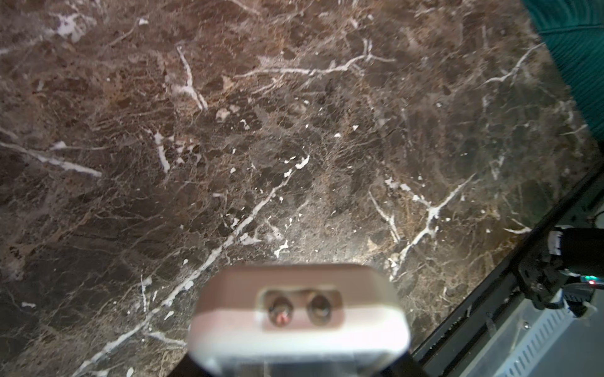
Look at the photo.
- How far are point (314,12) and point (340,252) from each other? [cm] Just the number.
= 29.1
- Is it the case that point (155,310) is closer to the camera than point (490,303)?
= Yes.
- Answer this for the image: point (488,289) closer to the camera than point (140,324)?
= No.
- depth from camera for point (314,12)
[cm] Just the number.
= 28.2
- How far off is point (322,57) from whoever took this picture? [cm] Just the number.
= 27.5
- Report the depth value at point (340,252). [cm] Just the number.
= 24.4
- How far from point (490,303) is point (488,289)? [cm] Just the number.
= 1.6
